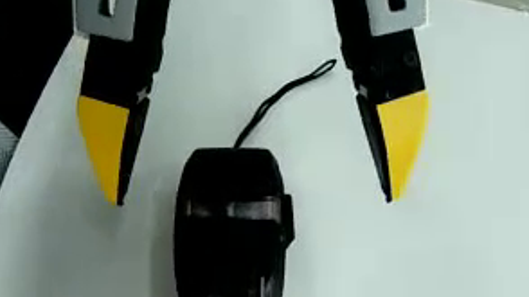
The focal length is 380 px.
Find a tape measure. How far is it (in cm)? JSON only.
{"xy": [234, 251], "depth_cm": 14.1}
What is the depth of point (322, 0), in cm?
41.7
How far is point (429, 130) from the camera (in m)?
0.281
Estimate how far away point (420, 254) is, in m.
0.214
